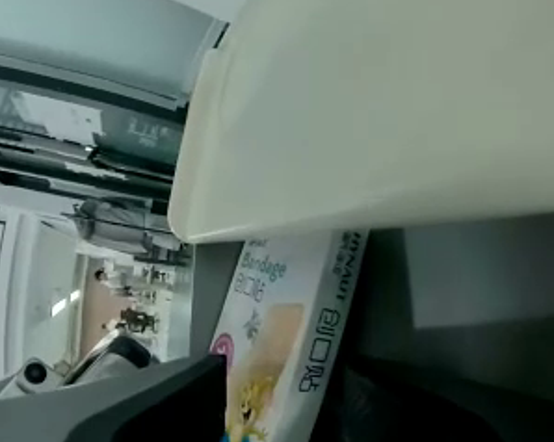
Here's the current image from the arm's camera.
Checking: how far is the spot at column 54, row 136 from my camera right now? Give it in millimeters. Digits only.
1530
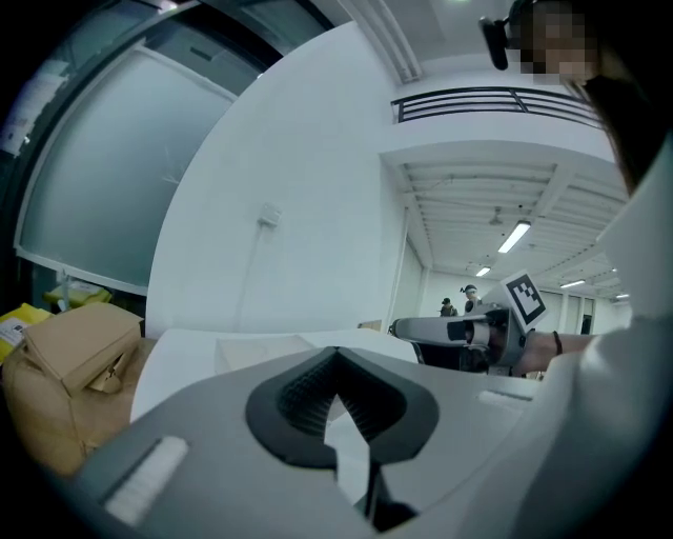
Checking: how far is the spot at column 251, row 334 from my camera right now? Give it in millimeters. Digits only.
568
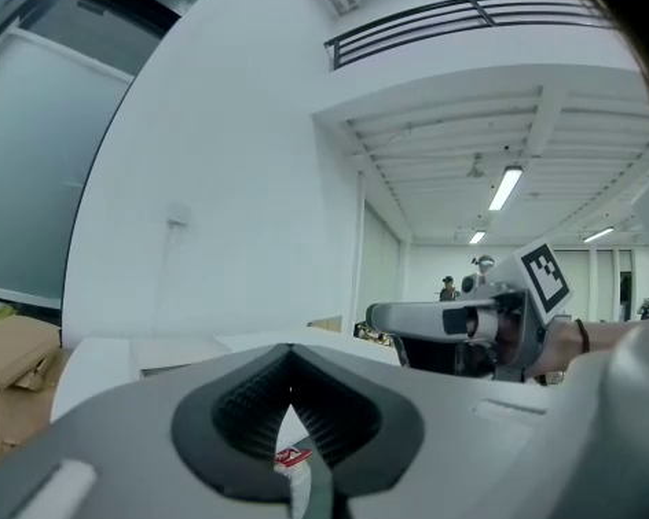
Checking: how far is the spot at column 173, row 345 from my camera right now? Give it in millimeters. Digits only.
431
